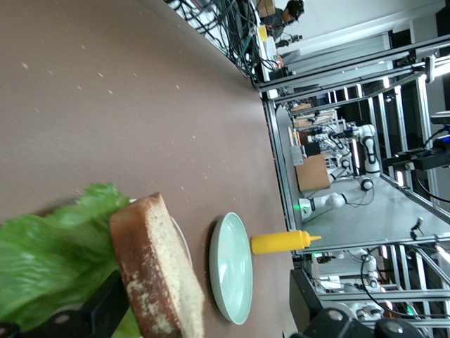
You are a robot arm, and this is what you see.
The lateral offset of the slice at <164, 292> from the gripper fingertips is 1.7 cm to the left.
